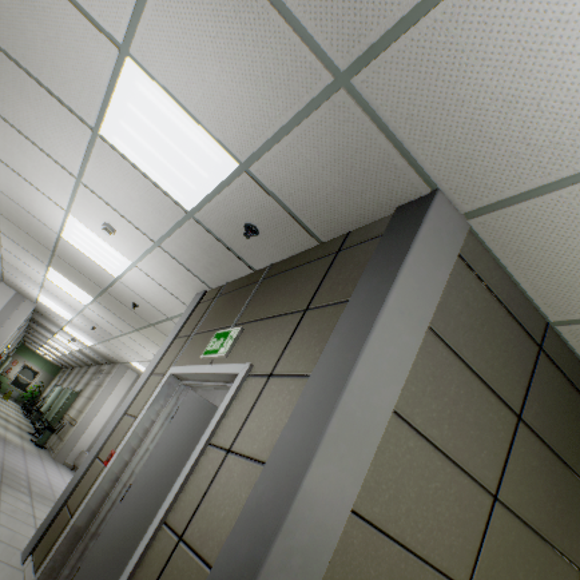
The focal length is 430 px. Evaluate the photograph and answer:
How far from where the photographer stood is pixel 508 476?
248 cm

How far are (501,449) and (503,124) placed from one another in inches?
66.3

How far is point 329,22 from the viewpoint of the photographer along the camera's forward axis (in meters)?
2.03

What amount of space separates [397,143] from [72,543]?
3708 mm

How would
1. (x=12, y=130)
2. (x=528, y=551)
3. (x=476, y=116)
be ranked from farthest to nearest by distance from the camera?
(x=12, y=130) → (x=528, y=551) → (x=476, y=116)

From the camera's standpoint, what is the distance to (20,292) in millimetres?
10984

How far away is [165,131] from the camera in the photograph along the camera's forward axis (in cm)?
309

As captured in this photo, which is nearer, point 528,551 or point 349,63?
point 349,63

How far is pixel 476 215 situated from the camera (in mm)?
2536

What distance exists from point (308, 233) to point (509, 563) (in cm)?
238

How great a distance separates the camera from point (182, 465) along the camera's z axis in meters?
3.72

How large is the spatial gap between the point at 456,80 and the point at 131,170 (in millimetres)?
2675

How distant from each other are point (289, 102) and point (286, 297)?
127cm

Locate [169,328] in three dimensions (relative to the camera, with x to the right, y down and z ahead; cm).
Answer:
(-208, 66, 703)

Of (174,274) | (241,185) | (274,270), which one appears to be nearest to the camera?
(241,185)

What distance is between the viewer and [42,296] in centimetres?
1001

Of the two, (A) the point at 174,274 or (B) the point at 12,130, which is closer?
(B) the point at 12,130

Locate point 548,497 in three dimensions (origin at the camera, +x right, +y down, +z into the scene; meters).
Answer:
(1.53, 1.26, 2.67)

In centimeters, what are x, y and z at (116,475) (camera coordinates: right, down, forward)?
(-150, 160, 341)

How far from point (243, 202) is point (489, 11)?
1.94 m

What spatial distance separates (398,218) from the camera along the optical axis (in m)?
2.59

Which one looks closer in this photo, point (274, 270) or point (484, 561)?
point (484, 561)

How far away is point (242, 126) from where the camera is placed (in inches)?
108
